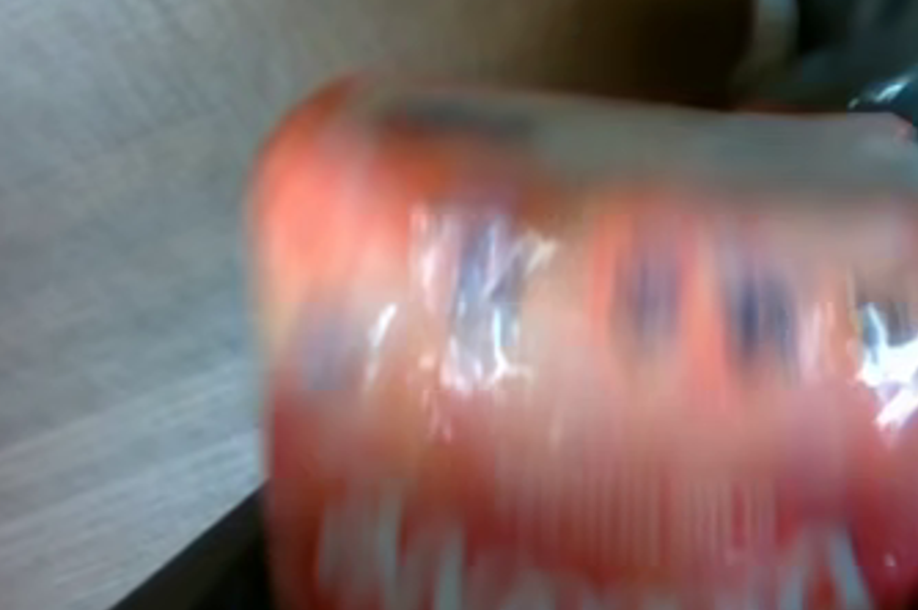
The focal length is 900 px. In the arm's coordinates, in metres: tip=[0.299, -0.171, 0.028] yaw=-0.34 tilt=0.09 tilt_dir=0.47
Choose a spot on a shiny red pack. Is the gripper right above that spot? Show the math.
Shiny red pack: at (625, 430)
Going straight down, the gripper lands at: (562, 310)
Error right in the image ≈ 0.002 m
Error up in the image ≈ 0.027 m (as if seen from straight overhead; perspective puts the point's pixel below the landing spot)
Image right, in the arm's axes = (cos(yaw), sin(yaw)) = (cos(-0.34), sin(-0.34)) = (0.943, -0.333)
Image up, in the arm's axes = (-sin(yaw), cos(yaw)) = (0.333, 0.943)
Move = error right × image right + error up × image up = 0.002 × (0.943, -0.333) + 0.027 × (0.333, 0.943) = (0.011, 0.025) m
Target = tip + move = (0.299, -0.171) + (0.011, 0.025) = (0.310, -0.146) m
Distance to move = √(0.011² + 0.025²) = 0.027 m
Lined up (within 0.02 m)? 0.027 ≥ 0.02, so no
